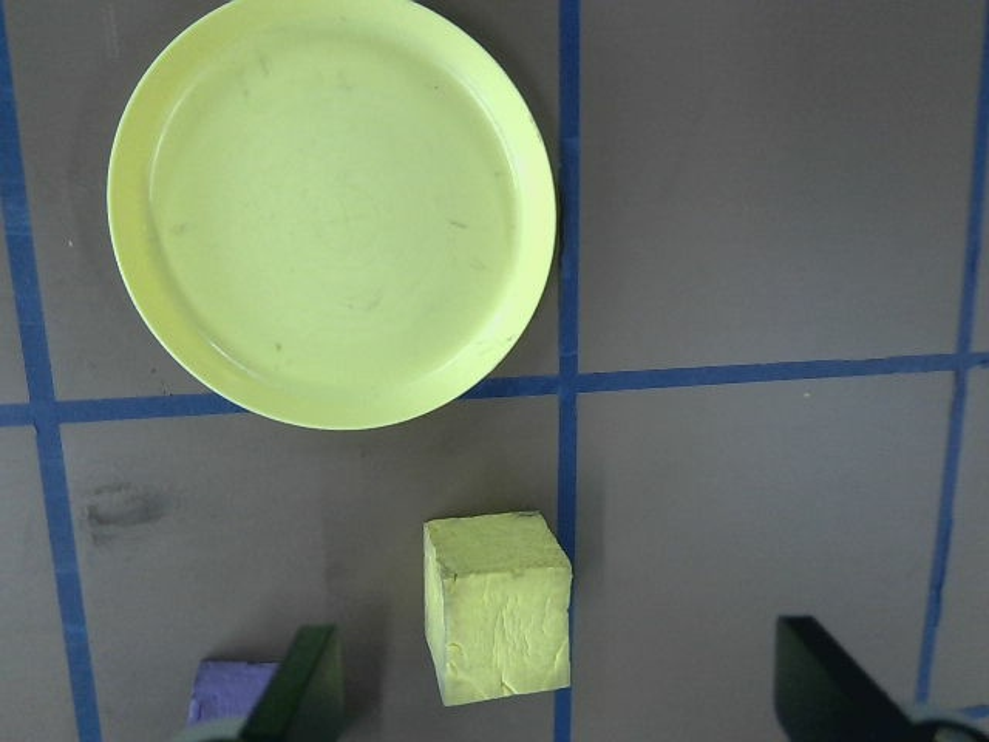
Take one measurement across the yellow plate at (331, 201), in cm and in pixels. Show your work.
Real size ~ 18.6 cm
Opposite edges: (108, 214), (555, 214)
Apparent size = 555 - 108 = 447 px
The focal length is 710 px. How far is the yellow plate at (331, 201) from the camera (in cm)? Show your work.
Distance from the camera = focal length * real size / apparent size = 710 * 18.6 / 447 = 29.5 cm
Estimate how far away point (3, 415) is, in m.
0.305
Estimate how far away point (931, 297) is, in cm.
39.7
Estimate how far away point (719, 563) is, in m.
0.400
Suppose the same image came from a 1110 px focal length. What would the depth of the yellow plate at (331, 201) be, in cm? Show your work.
Distance from the camera = focal length * real size / apparent size = 1110 * 18.6 / 447 = 46.2 cm
